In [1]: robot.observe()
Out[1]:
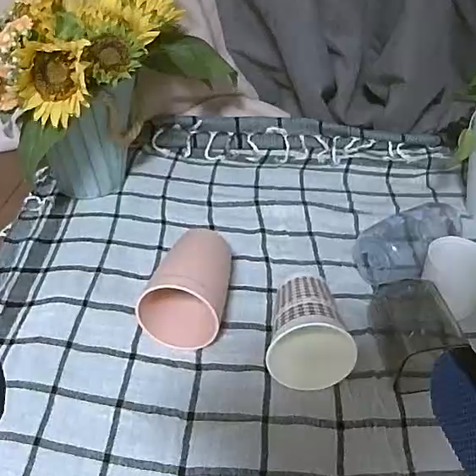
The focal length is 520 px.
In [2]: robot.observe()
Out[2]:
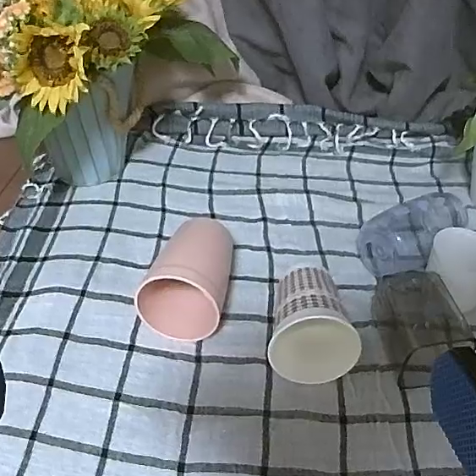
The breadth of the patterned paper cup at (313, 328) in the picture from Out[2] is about 68 mm.
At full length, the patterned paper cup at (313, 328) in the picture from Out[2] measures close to 96 mm.
